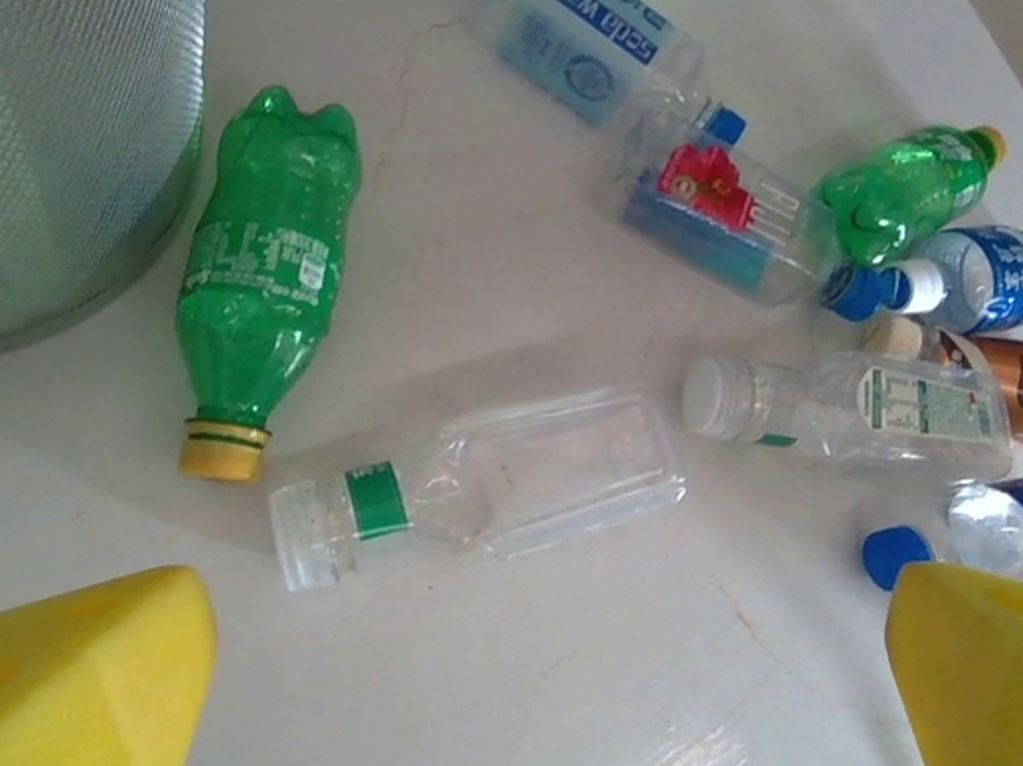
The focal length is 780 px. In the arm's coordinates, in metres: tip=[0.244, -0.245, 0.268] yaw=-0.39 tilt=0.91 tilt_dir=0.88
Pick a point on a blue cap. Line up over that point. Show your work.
Blue cap: at (897, 545)
Going straight down, the gripper lands at: (329, 636)
Error right in the picture ≈ 0.265 m
Error up in the picture ≈ 0.039 m
Picture right, in the arm's axes = (cos(yaw), sin(yaw)) = (cos(-0.39), sin(-0.39)) = (0.925, -0.380)
Picture up, in the arm's axes = (-sin(yaw), cos(yaw)) = (0.380, 0.925)
Move = error right · picture right + error up · picture up = 0.265 · (0.925, -0.380) + 0.039 · (0.380, 0.925) = (0.260, -0.065) m
New position = tip + move = (0.244, -0.245) + (0.260, -0.065) = (0.504, -0.310) m
Distance to move = √(0.260² + (-0.065)²) = 0.268 m
Already lined up (within 0.02 m)? 0.268 ≥ 0.02, so no
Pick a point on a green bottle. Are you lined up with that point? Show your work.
Green bottle: at (269, 239)
Going straight down, the gripper lands at: (329, 636)
Error right in the picture ≈ -0.041 m
Error up in the picture ≈ 0.140 m
Picture right, in the arm's axes = (cos(yaw), sin(yaw)) = (cos(-0.39), sin(-0.39)) = (0.925, -0.380)
Picture up, in the arm's axes = (-sin(yaw), cos(yaw)) = (0.380, 0.925)
Move = error right · picture right + error up · picture up = -0.041 · (0.925, -0.380) + 0.140 · (0.380, 0.925) = (0.015, 0.145) m
New position = tip + move = (0.244, -0.245) + (0.015, 0.145) = (0.259, -0.100) m
Distance to move = √(0.015² + 0.145²) = 0.146 m
Lined up (within 0.02 m)? 0.146 ≥ 0.02, so no
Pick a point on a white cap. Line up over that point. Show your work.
White cap: at (893, 336)
Going straight down, the gripper lands at: (329, 636)
Error right in the picture ≈ 0.286 m
Error up in the picture ≈ 0.150 m
Picture right, in the arm's axes = (cos(yaw), sin(yaw)) = (cos(-0.39), sin(-0.39)) = (0.925, -0.380)
Picture up, in the arm's axes = (-sin(yaw), cos(yaw)) = (0.380, 0.925)
Move = error right · picture right + error up · picture up = 0.286 · (0.925, -0.380) + 0.150 · (0.380, 0.925) = (0.322, 0.030) m
New position = tip + move = (0.244, -0.245) + (0.322, 0.030) = (0.566, -0.215) m
Distance to move = √(0.322² + 0.030²) = 0.323 m
Already lined up (within 0.02 m)? 0.323 ≥ 0.02, so no
